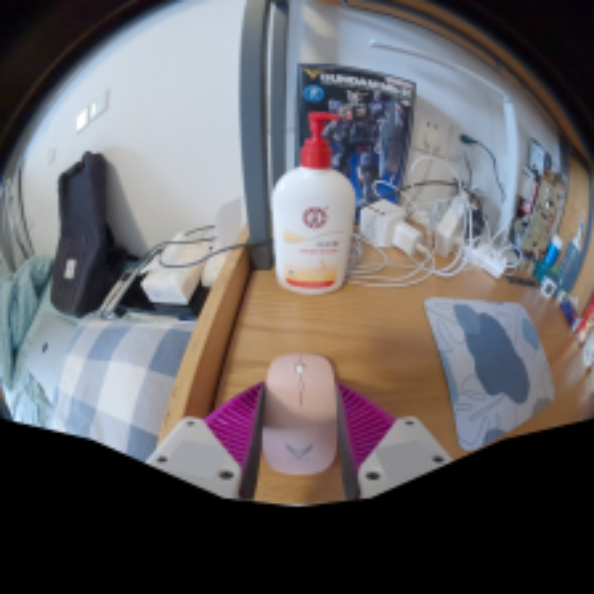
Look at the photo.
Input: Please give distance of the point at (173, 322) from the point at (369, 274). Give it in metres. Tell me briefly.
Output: Roughly 0.311 m.
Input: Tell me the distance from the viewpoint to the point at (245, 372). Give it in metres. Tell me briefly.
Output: 0.222 m.
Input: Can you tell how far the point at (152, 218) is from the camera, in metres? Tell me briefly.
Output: Maybe 0.526 m.
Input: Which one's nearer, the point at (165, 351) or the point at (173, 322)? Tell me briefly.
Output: It's the point at (165, 351).
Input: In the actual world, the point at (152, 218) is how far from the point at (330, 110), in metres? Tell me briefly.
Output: approx 0.526 m
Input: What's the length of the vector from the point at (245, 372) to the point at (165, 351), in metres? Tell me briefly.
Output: 0.129 m or so.
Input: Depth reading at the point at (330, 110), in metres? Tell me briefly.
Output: Roughly 0.275 m.
